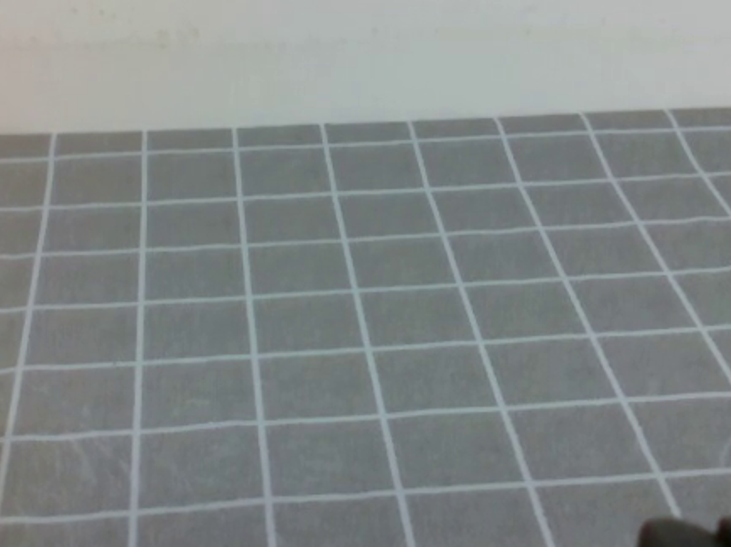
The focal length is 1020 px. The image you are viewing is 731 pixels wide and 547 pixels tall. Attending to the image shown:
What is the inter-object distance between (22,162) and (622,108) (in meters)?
0.349

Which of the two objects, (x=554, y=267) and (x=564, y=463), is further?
(x=554, y=267)

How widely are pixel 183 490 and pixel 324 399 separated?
0.245 feet

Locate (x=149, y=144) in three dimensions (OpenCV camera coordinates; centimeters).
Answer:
(-12.0, -7.2, 56.9)

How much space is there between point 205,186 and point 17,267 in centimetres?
11.0

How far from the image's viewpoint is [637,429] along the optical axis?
429mm

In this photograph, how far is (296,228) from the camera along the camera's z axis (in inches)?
20.40

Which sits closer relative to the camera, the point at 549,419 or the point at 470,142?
the point at 549,419

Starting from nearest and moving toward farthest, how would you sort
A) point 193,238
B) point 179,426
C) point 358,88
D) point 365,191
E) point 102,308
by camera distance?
1. point 179,426
2. point 102,308
3. point 193,238
4. point 365,191
5. point 358,88

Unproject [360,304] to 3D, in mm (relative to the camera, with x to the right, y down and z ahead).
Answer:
(-2, 15, 476)

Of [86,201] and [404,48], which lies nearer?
[86,201]

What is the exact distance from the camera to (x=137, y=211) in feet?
1.706

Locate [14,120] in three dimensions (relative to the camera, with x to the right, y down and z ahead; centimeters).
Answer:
(-19.5, -8.5, 56.6)

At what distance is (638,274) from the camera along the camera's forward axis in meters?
0.512

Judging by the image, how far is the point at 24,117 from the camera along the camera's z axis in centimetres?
56.6

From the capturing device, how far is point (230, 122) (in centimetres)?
58.9

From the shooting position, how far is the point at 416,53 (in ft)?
1.911

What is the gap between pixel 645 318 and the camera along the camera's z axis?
0.486 meters

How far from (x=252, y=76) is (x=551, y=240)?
18.9 centimetres

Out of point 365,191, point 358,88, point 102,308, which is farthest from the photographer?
point 358,88

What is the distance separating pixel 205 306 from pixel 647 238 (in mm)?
229

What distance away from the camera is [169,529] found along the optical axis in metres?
0.365
